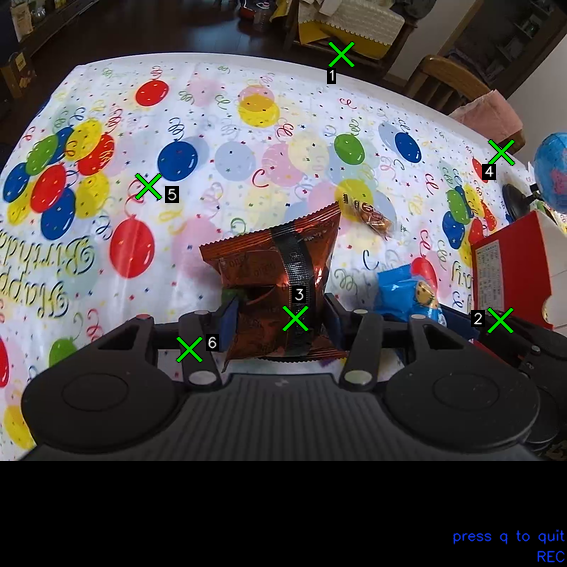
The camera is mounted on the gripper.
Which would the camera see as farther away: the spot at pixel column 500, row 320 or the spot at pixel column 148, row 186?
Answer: Measured from the camera, the farther of the spot at pixel column 500, row 320 and the spot at pixel column 148, row 186 is the spot at pixel column 148, row 186.
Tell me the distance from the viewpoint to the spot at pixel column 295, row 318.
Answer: The depth of the spot at pixel column 295, row 318 is 12.4 centimetres.
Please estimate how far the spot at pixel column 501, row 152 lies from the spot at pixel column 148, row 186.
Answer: distance from the spot at pixel column 501, row 152 to the spot at pixel column 148, row 186 is roughly 64.3 centimetres
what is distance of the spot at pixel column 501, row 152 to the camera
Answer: From the viewpoint of this photo, the spot at pixel column 501, row 152 is 40.5 centimetres away.
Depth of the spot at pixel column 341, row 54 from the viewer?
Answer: From the lens, the spot at pixel column 341, row 54 is about 144.5 centimetres away.
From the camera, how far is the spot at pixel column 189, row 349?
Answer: From the viewpoint of this photo, the spot at pixel column 189, row 349 is 7.2 centimetres away.
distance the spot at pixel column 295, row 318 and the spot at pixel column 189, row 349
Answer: The spot at pixel column 189, row 349 lies at a distance from the spot at pixel column 295, row 318 of about 6.3 centimetres.
